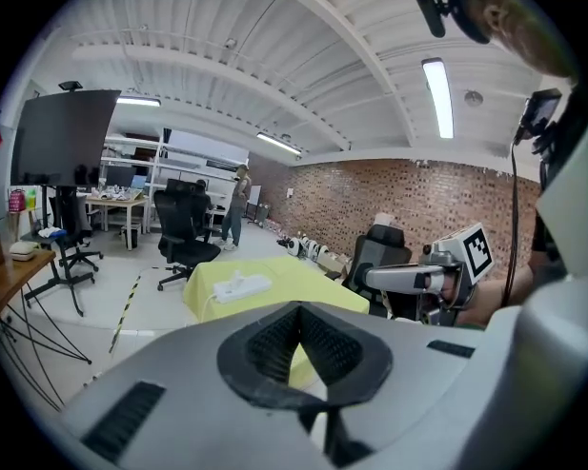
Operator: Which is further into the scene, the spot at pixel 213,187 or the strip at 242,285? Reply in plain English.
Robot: The spot at pixel 213,187 is more distant.
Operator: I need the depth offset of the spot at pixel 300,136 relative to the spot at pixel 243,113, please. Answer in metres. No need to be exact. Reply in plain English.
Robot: 0.8 m farther.
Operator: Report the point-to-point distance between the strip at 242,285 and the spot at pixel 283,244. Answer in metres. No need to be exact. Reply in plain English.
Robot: ~3.2 m
